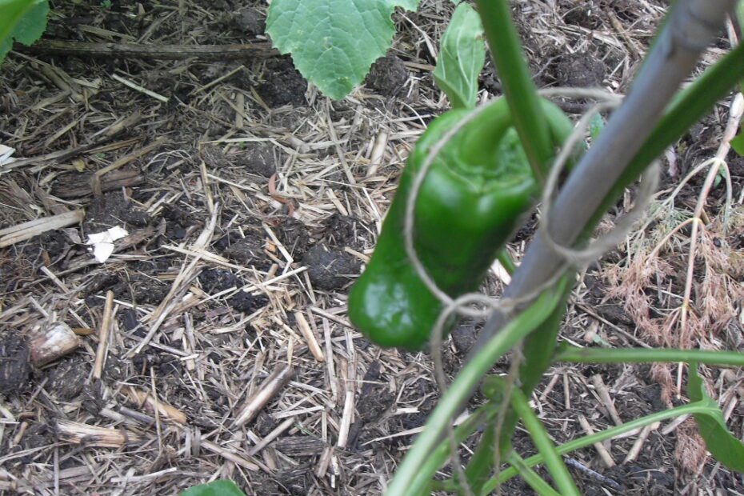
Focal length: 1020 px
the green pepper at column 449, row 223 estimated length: 11.0 cm.
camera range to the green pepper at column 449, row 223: 37.7 cm.
